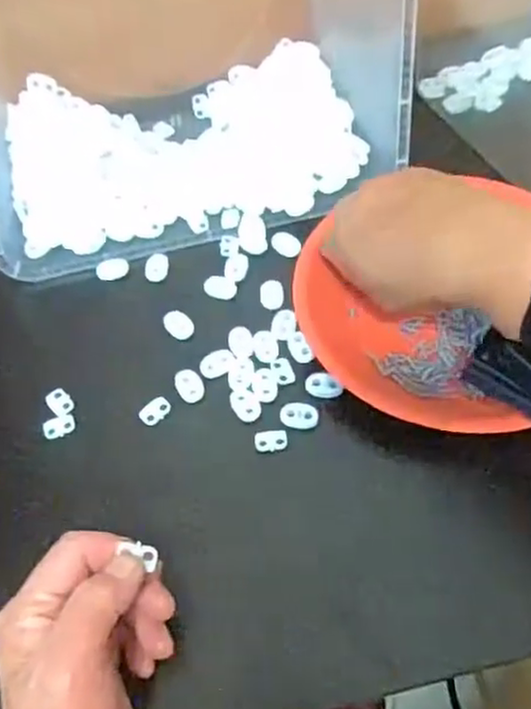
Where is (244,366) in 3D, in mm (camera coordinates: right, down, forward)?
(-13, 8, 425)

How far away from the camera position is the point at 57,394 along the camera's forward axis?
420mm

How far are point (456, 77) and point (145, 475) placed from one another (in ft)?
1.360

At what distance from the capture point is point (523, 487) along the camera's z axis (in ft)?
1.209

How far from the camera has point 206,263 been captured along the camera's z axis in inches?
18.70

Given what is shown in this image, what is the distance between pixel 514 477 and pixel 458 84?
0.346 metres

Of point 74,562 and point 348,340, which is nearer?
point 74,562

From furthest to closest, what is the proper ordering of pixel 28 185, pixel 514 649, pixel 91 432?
pixel 28 185
pixel 91 432
pixel 514 649

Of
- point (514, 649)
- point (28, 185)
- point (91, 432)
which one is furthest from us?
point (28, 185)

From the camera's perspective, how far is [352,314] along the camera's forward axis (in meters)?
0.428

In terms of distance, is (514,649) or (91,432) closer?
(514,649)

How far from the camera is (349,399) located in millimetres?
402

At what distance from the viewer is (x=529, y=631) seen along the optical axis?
351 mm

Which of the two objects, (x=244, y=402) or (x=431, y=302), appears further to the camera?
(x=244, y=402)

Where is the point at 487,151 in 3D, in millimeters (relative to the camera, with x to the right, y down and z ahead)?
(171, -157, 524)

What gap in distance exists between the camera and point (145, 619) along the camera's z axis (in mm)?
313

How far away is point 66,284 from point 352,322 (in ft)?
0.661

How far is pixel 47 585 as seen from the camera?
0.290 m

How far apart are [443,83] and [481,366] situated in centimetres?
31.2

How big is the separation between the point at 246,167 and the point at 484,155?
0.602 feet

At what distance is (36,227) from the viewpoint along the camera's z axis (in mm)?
482

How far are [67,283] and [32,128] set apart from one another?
0.439ft

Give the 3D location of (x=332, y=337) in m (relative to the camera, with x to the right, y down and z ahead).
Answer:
(0.041, -0.011, 0.414)
